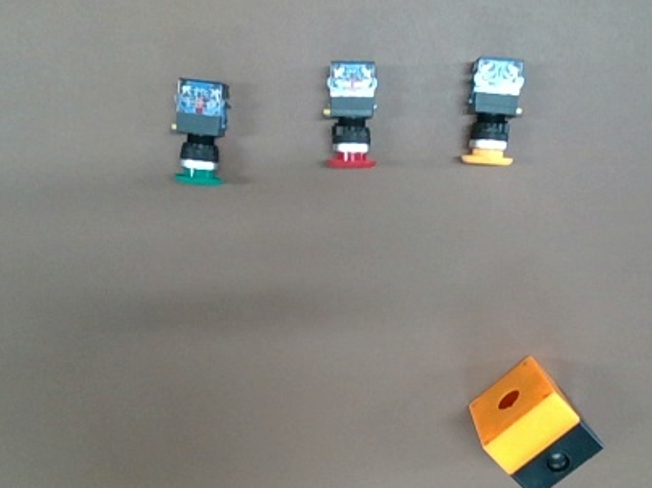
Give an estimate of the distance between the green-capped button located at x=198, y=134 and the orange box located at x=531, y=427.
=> 33.9 cm
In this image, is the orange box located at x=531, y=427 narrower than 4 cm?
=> no
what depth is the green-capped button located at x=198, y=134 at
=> 47.3 cm
